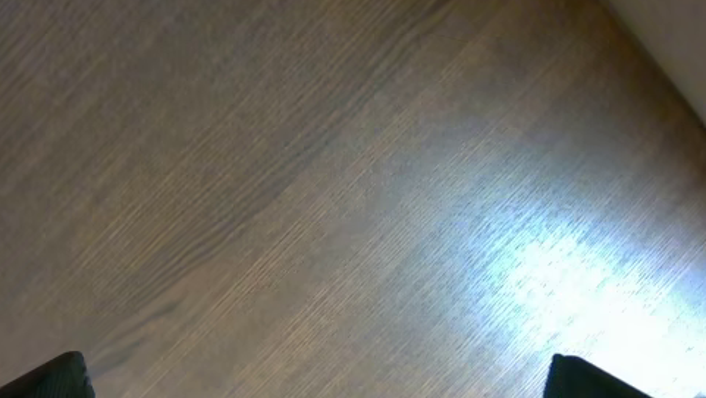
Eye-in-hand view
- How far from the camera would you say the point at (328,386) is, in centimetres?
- Somewhere near 35.9 centimetres.
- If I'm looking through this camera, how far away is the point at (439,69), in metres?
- Its depth is about 0.346 metres.
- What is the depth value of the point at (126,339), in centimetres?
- Maybe 32.7 centimetres.
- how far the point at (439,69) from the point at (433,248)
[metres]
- I'd say 0.131 metres.
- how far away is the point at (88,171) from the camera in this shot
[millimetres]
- I'd say 309 millimetres.
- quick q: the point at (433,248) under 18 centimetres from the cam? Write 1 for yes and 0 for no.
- 0
